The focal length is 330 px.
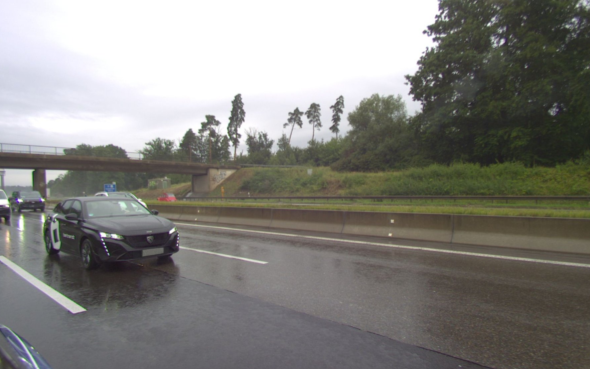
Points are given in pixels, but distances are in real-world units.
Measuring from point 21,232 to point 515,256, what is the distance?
703 inches

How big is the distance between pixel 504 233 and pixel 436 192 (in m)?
27.3

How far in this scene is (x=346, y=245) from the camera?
446 inches

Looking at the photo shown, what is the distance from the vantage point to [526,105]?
3484 cm

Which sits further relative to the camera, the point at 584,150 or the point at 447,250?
the point at 584,150

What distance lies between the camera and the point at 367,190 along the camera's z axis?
39973 mm

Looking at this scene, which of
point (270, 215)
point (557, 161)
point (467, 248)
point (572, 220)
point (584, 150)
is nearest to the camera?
point (572, 220)

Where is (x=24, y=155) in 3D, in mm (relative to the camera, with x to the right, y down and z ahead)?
(-32626, -3409, 39635)

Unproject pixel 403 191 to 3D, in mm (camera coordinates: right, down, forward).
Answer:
(11870, 770, 36436)

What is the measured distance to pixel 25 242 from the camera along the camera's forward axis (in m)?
10.7

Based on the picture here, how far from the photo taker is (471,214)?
8940 mm

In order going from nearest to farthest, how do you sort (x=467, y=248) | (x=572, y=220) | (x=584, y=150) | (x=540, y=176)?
(x=572, y=220), (x=467, y=248), (x=540, y=176), (x=584, y=150)

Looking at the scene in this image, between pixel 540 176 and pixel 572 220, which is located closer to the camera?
pixel 572 220

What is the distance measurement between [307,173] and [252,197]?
947 cm

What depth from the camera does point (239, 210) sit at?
15017 millimetres

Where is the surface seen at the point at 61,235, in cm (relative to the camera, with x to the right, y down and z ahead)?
(-532, 113, 749)

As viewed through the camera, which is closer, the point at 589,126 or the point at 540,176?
the point at 540,176

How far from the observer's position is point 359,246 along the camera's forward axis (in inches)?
429

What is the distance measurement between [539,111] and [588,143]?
210 inches

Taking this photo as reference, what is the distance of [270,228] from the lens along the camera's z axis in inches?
530

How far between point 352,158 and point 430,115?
1415cm

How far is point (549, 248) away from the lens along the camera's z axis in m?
7.62

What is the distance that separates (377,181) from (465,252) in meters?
32.1
